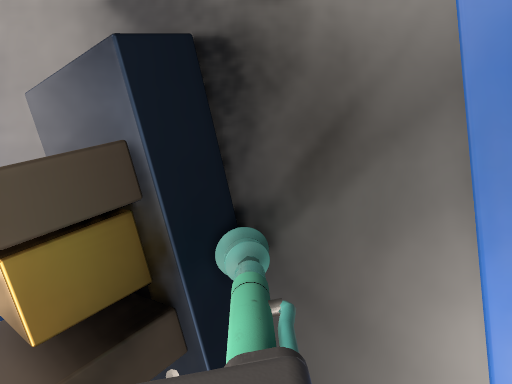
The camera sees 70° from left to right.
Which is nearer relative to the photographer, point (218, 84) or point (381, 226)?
point (381, 226)

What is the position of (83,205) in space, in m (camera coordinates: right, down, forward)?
(-0.084, 0.007, 0.178)

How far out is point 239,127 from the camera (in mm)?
206

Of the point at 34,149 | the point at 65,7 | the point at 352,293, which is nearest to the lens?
the point at 352,293

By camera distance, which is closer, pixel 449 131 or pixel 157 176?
pixel 449 131

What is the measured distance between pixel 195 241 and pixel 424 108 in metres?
0.14

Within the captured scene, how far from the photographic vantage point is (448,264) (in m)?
0.15

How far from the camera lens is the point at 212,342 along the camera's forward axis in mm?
216

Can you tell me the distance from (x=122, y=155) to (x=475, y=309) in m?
0.18

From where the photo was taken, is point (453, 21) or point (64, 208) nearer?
point (453, 21)

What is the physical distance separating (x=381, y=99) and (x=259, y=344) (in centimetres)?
10.5

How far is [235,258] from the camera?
7.89 inches

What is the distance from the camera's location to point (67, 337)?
0.21 meters

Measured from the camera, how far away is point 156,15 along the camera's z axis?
8.82 inches

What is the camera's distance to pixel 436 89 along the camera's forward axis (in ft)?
0.44

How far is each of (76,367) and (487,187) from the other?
19.1 cm

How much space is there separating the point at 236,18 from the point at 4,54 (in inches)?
14.71

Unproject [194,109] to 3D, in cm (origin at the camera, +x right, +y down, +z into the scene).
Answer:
(-3.5, -4.7, 20.8)

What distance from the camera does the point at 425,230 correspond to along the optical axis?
0.502 ft

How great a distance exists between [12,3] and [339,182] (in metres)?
0.39

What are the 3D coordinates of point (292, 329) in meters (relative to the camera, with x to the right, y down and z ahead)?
(0.014, 0.051, 0.135)

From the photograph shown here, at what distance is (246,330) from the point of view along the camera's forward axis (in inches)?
5.01

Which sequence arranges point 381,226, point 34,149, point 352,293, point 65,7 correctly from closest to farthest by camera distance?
1. point 381,226
2. point 352,293
3. point 65,7
4. point 34,149
